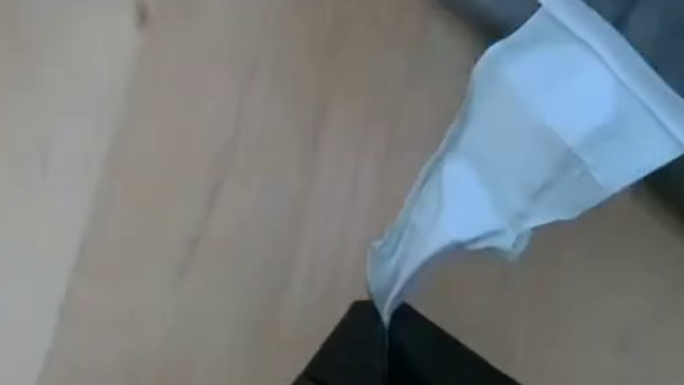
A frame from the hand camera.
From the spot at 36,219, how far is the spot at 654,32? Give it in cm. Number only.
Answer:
14.4
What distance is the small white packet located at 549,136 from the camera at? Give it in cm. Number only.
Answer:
11.4
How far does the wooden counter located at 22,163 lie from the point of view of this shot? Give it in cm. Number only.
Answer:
12.8
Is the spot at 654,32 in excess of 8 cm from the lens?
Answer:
Yes.
